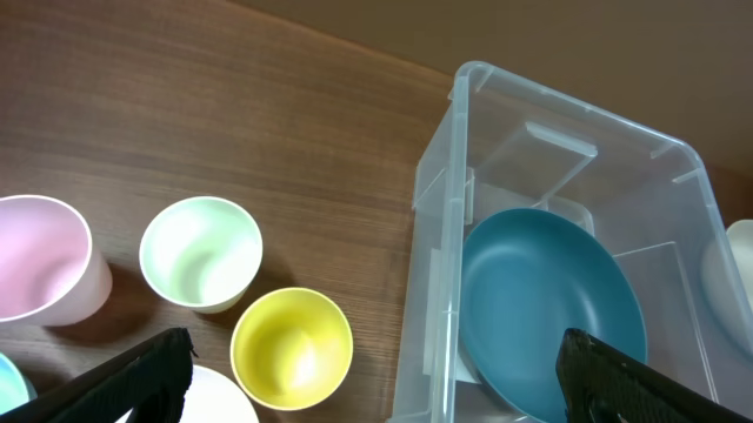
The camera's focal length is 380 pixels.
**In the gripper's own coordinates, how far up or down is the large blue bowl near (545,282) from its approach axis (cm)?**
down 16.9 cm

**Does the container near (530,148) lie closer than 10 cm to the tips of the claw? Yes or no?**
no

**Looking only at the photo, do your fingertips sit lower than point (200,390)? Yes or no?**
no

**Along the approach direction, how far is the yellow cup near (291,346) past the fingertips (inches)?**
6.4 in

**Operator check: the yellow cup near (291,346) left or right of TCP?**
left

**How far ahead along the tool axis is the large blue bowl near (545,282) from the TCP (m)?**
0.254 m

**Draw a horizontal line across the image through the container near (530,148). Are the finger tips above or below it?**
below

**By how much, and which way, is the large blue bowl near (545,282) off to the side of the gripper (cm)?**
right 17.4 cm

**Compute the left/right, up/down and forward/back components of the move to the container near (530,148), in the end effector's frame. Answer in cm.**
right 16.0 cm; down 4.5 cm; forward 32.2 cm

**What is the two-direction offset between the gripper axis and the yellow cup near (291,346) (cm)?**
left 7.1 cm; down 16.5 cm

